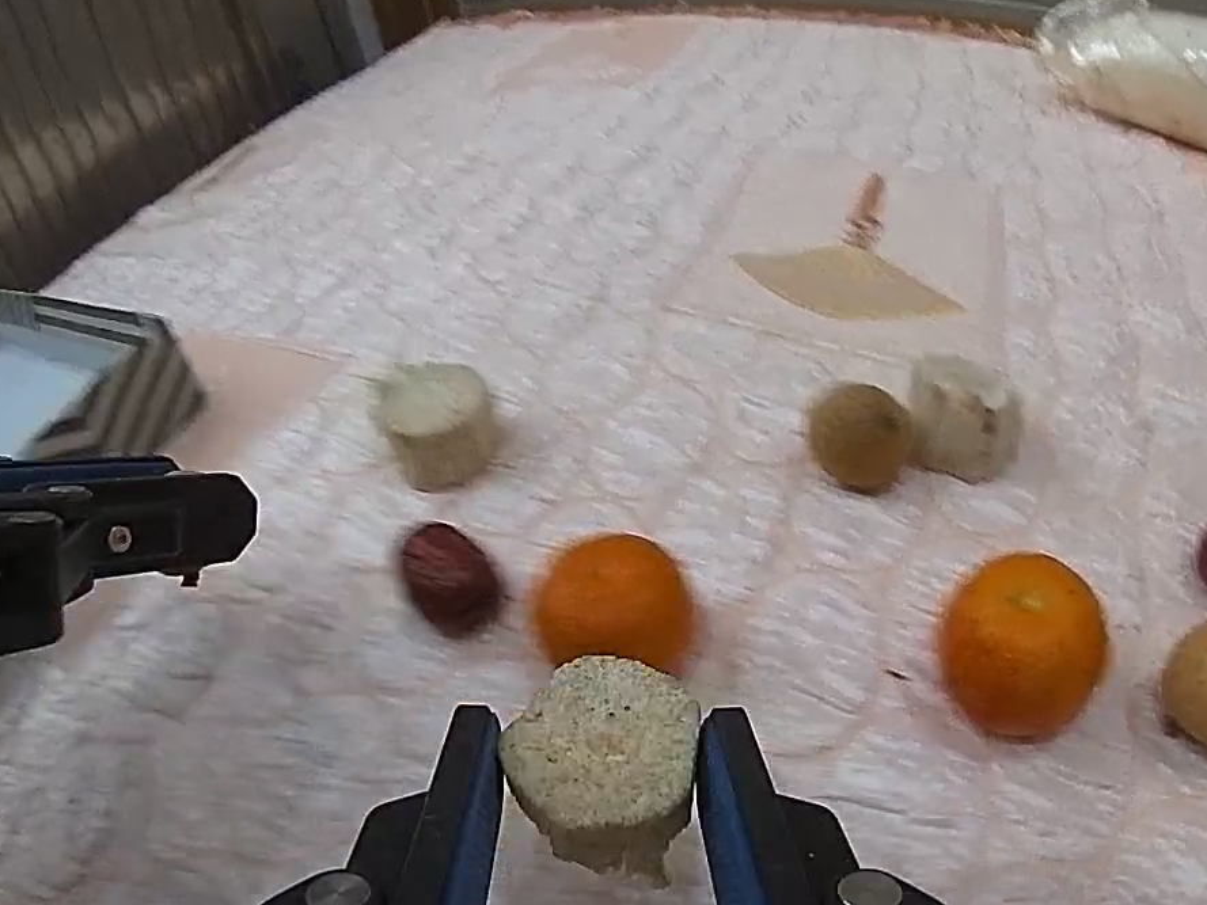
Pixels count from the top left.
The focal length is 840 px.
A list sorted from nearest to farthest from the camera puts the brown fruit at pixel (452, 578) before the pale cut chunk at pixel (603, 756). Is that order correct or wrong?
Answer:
wrong
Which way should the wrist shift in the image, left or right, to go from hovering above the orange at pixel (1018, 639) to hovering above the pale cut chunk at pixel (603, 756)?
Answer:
left
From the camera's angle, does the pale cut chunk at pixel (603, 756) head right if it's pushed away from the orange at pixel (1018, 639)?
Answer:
no
